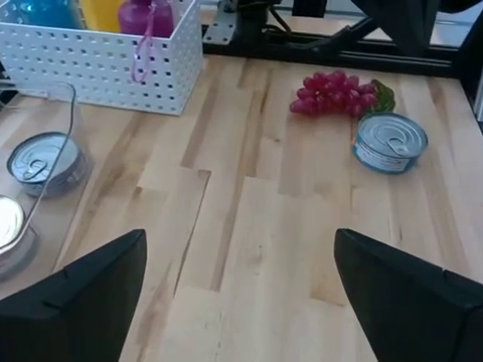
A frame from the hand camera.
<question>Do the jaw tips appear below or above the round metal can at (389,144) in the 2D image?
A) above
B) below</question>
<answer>B) below</answer>
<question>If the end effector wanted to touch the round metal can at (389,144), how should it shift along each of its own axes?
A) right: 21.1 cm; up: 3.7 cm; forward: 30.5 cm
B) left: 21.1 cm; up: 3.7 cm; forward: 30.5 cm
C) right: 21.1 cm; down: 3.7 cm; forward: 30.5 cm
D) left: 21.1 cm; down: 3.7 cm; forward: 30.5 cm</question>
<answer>C) right: 21.1 cm; down: 3.7 cm; forward: 30.5 cm</answer>
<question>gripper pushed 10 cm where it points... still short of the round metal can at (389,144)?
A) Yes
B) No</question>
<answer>A) Yes</answer>
